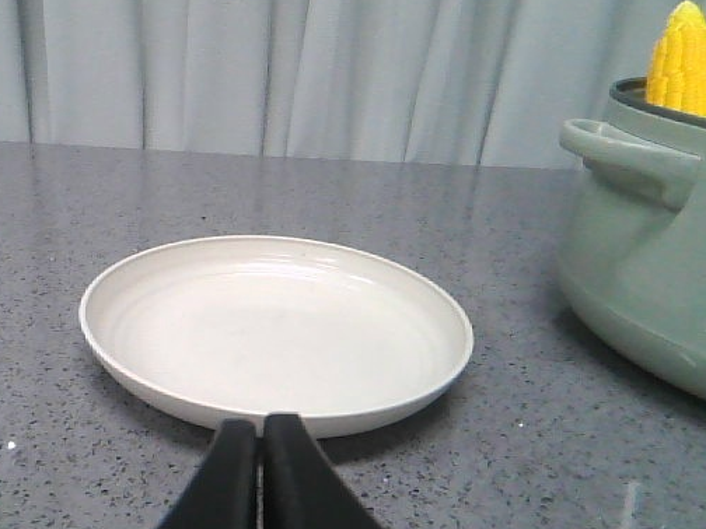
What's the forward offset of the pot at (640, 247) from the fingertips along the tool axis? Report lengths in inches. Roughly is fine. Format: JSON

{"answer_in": 8}

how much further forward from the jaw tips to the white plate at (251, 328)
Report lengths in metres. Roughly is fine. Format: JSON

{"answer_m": 0.24}

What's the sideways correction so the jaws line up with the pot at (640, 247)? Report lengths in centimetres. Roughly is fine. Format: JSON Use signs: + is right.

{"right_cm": 19}

